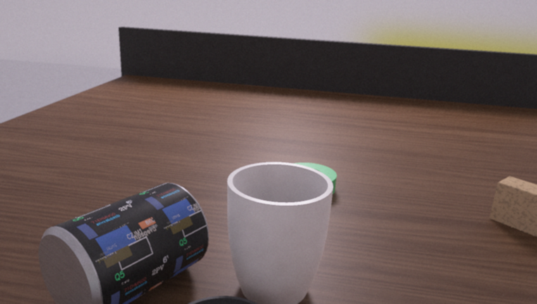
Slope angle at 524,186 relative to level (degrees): 0
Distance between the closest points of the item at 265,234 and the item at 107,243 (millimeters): 19
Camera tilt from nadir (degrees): 70
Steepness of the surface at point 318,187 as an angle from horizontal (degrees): 90
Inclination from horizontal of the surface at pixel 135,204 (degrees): 6
